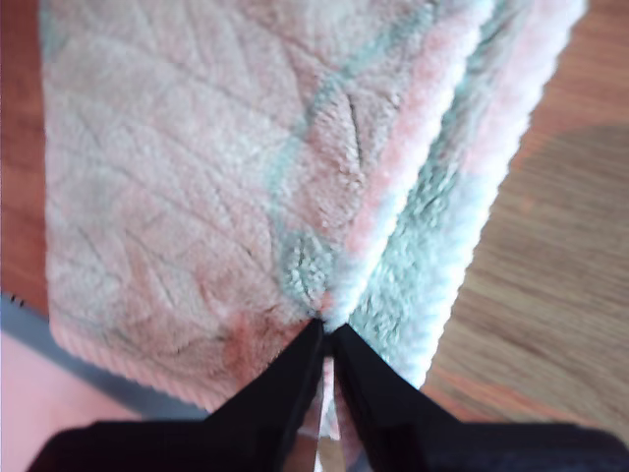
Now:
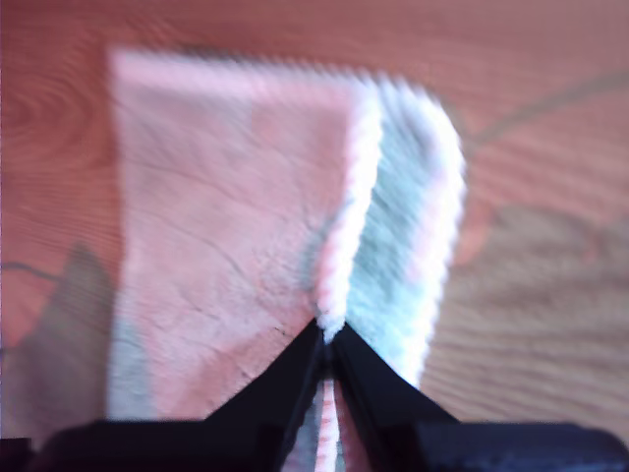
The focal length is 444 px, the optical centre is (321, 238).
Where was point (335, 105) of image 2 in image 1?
out of view
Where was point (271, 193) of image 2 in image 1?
out of view
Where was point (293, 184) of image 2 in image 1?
out of view
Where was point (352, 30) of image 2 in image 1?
out of view
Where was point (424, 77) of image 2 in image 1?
out of view
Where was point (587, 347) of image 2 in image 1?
out of view
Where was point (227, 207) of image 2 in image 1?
out of view
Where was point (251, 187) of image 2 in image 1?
out of view
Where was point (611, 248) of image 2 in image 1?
out of view
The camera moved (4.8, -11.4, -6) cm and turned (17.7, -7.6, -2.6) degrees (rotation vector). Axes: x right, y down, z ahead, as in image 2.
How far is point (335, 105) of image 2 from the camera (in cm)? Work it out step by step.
Match in image 1: out of view, so can't triangulate
Depth ≈ 14.7 cm
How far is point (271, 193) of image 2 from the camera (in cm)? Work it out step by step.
Match in image 1: out of view, so can't triangulate
Depth ≈ 16.4 cm
